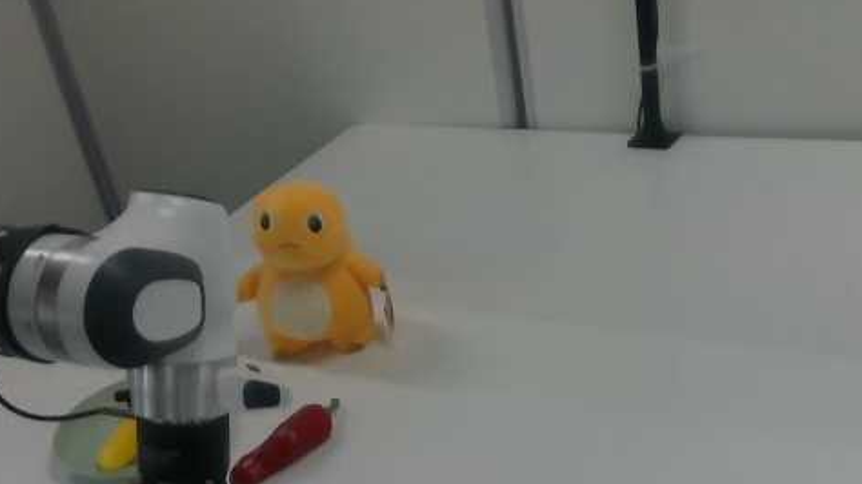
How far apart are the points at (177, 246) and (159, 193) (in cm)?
4.8
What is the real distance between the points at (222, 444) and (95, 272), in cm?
20.6
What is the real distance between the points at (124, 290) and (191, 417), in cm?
14.5
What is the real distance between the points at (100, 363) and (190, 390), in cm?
9.7
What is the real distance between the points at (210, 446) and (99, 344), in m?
0.158
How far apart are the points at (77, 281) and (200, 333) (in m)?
0.123
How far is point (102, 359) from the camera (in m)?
0.793
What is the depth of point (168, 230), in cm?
84.2
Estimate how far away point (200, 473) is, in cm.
91.0
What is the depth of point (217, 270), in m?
0.881
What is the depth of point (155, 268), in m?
0.806
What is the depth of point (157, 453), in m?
0.900
